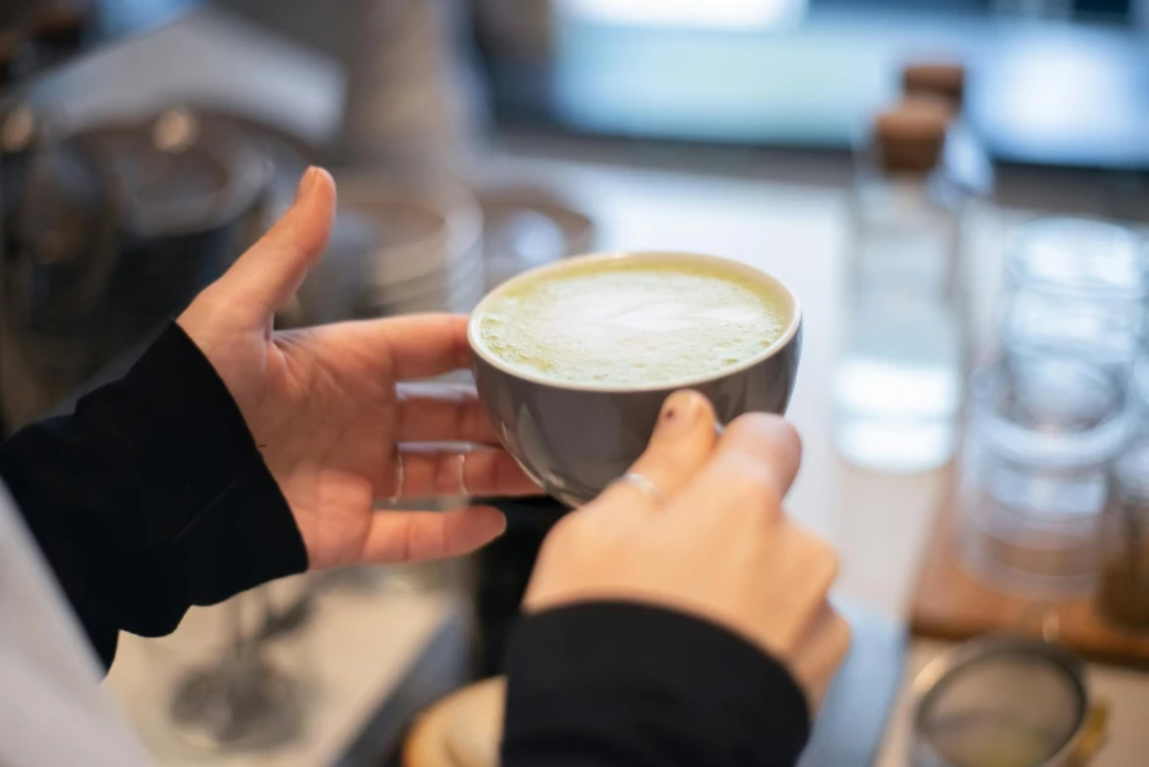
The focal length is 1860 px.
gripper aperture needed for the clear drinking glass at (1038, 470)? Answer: approximately 7.9 cm
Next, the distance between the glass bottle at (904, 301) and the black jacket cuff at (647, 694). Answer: approximately 61.2 cm
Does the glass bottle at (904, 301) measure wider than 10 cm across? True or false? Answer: false
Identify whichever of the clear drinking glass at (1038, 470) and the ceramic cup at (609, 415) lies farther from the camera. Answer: the clear drinking glass
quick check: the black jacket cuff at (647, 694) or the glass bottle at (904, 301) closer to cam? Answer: the black jacket cuff
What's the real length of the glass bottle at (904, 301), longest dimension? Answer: approximately 22.2 cm
